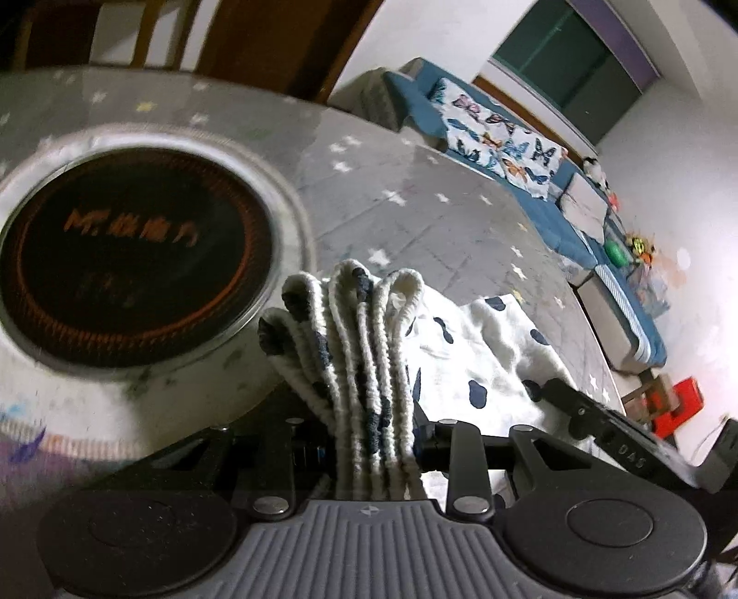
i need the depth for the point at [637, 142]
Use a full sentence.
The depth of the point at [637, 142] is 2.293 m.
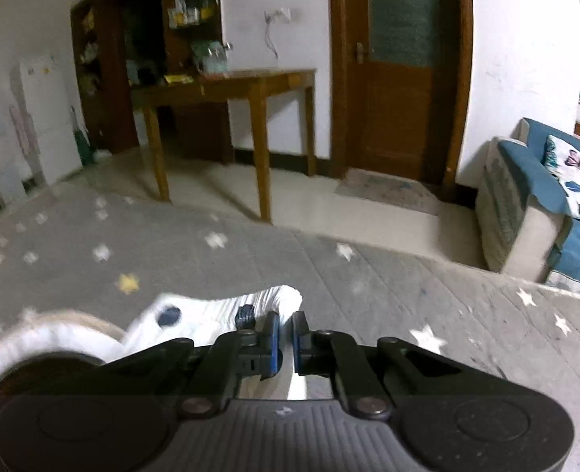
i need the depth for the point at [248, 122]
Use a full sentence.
The depth of the point at [248, 122] is 2.098 m.
